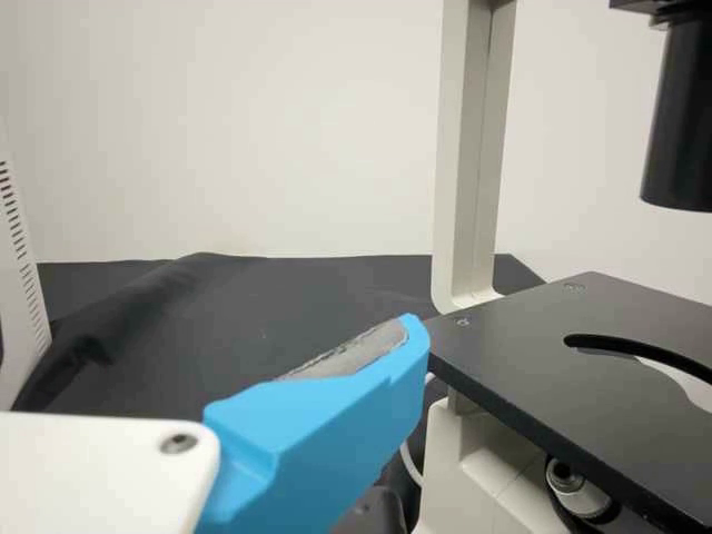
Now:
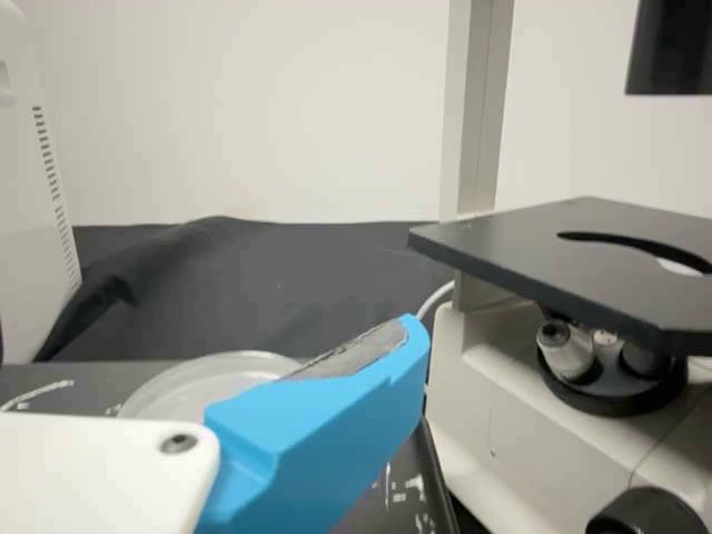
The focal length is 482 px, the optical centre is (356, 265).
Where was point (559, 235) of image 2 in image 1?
[566, 340]
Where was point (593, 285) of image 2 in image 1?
[614, 437]
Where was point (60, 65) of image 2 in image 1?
[39, 101]
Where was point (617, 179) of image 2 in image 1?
[613, 215]
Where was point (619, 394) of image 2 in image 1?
out of view
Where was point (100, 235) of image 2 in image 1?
[80, 275]
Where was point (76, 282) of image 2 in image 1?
[43, 344]
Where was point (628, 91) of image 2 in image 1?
[643, 197]
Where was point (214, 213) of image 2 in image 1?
[197, 249]
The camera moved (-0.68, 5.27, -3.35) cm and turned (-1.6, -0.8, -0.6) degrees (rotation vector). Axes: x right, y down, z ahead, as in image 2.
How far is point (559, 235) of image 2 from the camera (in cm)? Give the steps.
In image 1: (566, 340)
Lens distortion: small
With the camera's turn undone = (566, 340) rotated by (1.6, 0.8, 0.6) degrees = (572, 329)
Parallax in y = 329 − 235 = 94 px
Pixels from centre = 329 − 265 = 64 px
Depth = (focal length × move down − pixels from centre × move ahead) ÷ parallax = (482 × 5.27 − 64 × (-3.35)) ÷ 94 = (2540.14 − (-214.4)) ÷ 94 = 2754.54 ÷ 94 = 29.3 cm
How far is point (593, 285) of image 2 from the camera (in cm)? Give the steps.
In image 1: (614, 437)
Lens distortion: small
With the camera's turn undone = (614, 437) rotated by (1.6, 0.8, 0.6) degrees = (618, 426)
Parallax in y = 426 − 285 = 141 px
Pixels from centre = 426 − 265 = 161 px
Depth = (focal length × move down − pixels from centre × move ahead) ÷ parallax = (482 × 5.27 − 161 × (-3.35)) ÷ 141 = (2540.14 − (-539.35)) ÷ 141 = 3079.49 ÷ 141 = 21.8 cm
